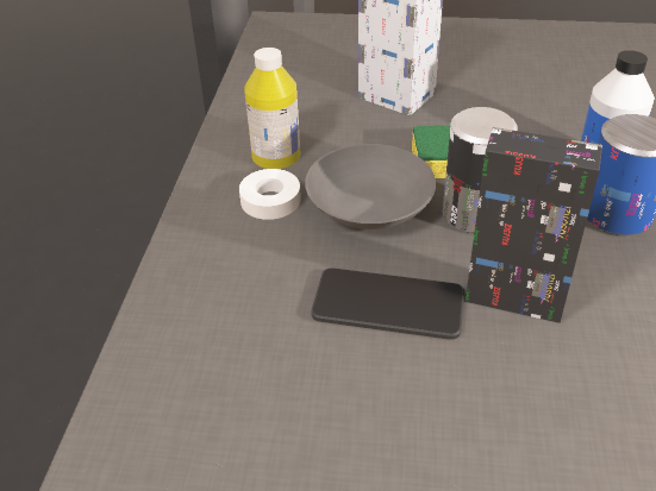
Please identify which of the box at (530,221) and the can at (631,172) is nearest the camera. -> the box
distance from the bowl at (370,186) to the bottle at (272,112)? -> 14.1 centimetres
what is distance of the bowl at (370,186) to the camera -> 85.7 centimetres
